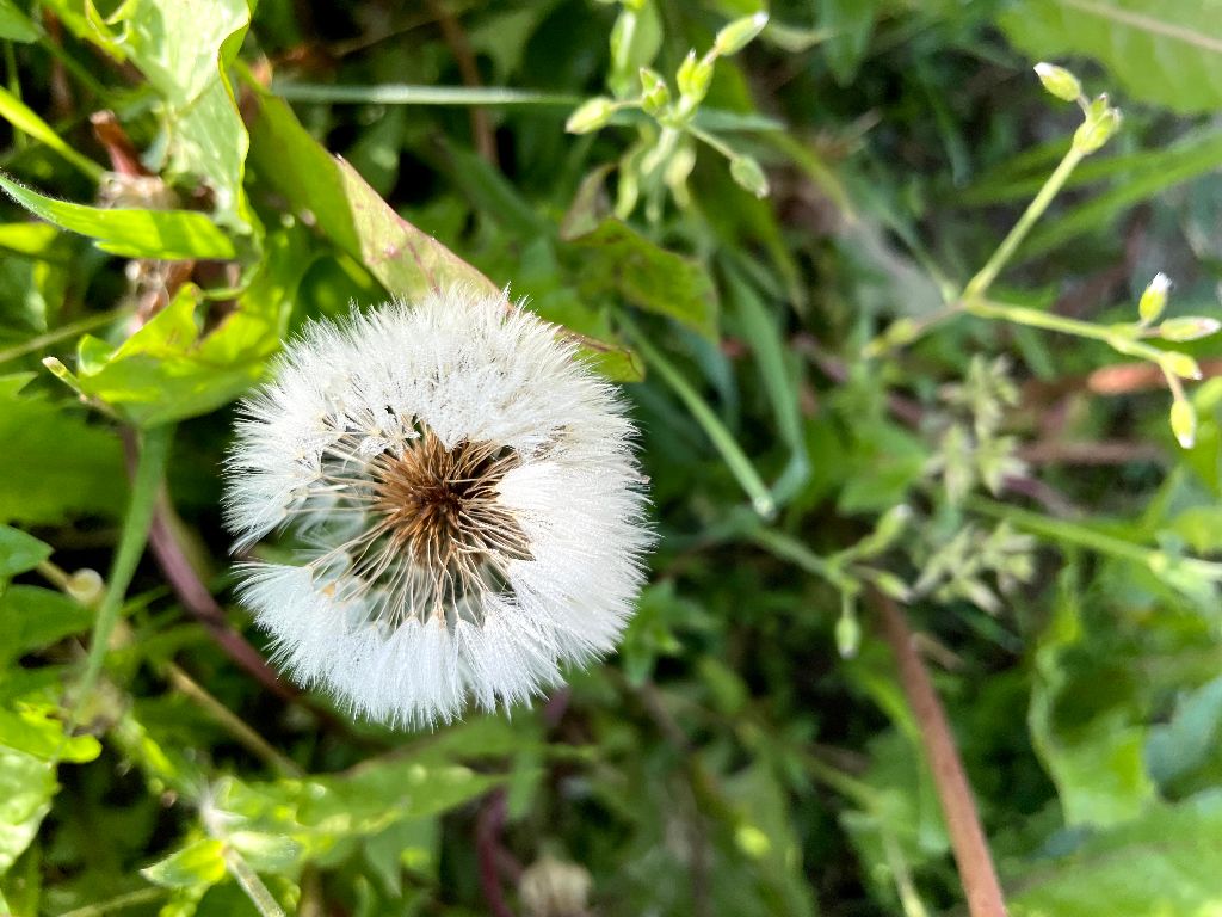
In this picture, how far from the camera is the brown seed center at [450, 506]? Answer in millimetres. Approx. 127 mm.
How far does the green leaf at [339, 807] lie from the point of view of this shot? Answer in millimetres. Approx. 140 mm.
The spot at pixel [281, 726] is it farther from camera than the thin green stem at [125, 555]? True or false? True.
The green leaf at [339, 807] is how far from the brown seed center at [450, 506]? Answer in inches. Approx. 1.5 in.
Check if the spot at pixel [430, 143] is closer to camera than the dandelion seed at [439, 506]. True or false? False.
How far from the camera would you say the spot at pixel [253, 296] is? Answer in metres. Approx. 0.129 m.
